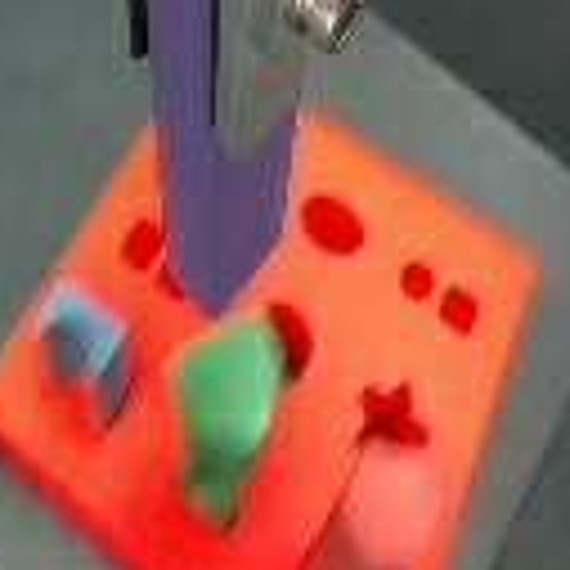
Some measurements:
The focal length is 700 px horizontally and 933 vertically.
(1) Locate the red-orange board with one point. It may not be in the frame, in which case answer 'null'.
Solution: (437, 365)
(2) Guess how far the spot at pixel (96, 320) is from the lens. (in cm) Round it.
Solution: 32
(3) At which pixel can you see a tall purple peg, and how far away, in cm? It may not be in the frame, in which case answer 'null'.
Solution: (208, 118), 16 centimeters
(4) Find the depth of the spot at pixel (361, 424). (in cm) Round it.
Solution: 38
(5) Where in the image can you see the green peg? It may not be in the frame, in which case answer 'null'.
Solution: (222, 410)
